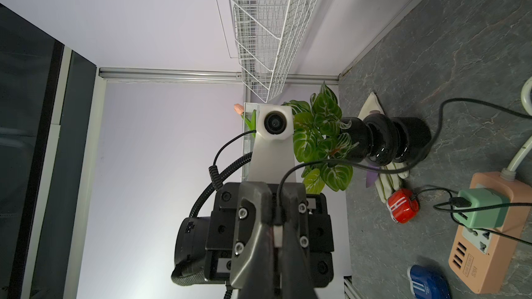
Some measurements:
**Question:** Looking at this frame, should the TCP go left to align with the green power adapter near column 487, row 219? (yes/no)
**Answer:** No

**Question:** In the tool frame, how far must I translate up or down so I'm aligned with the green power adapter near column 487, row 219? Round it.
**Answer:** Down by 0.13 m

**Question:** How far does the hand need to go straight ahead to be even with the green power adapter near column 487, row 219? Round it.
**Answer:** Approx. 0.12 m

